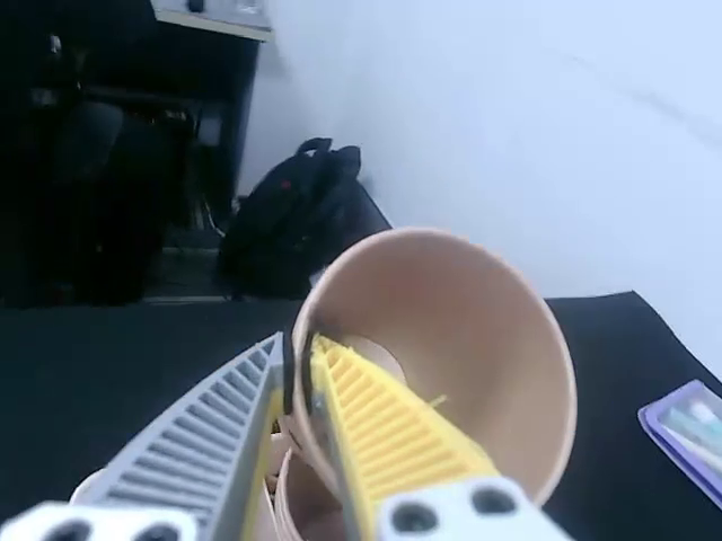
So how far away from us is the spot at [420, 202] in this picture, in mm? 1049mm
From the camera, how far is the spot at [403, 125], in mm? 1092mm
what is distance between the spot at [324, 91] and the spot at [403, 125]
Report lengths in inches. 15.7in
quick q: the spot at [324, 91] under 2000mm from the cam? yes
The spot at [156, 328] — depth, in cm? 48.3cm
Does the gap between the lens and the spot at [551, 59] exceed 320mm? yes
